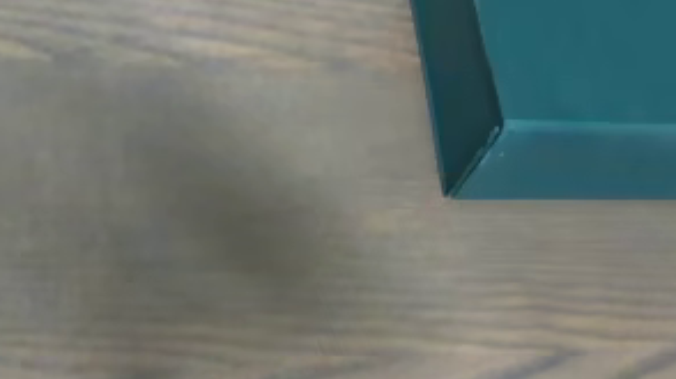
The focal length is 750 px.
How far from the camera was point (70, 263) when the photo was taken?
0.37 metres

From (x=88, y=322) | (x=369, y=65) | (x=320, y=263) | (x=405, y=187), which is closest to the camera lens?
(x=88, y=322)

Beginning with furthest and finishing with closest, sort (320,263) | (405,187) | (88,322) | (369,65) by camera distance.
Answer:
(369,65) > (405,187) > (320,263) > (88,322)

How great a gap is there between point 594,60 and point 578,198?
9.8 centimetres

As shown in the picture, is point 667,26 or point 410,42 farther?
point 410,42

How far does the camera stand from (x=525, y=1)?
400 millimetres

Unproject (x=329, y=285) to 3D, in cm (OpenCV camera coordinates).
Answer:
(-0.5, 5.1, 39.7)

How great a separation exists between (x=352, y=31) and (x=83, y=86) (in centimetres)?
16.9

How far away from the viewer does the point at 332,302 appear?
0.39 meters

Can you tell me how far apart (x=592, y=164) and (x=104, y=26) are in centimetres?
29.2

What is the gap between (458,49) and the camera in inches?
16.32

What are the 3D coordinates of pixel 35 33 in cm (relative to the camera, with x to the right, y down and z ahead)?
(-17.6, -9.1, 42.8)

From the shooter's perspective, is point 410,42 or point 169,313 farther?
point 410,42

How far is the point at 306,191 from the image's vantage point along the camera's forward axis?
418mm

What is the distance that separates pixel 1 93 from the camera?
1.331ft

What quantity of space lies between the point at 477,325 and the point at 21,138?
0.26 m

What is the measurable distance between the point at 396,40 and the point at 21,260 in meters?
0.26

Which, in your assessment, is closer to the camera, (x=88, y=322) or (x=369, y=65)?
(x=88, y=322)

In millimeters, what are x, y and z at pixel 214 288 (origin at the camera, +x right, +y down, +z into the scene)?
(-63, 51, 383)

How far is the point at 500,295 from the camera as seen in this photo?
41.5 centimetres

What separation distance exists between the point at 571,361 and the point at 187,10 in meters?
0.30

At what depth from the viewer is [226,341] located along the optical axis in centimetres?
37.2

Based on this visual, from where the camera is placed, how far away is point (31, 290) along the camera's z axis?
362mm
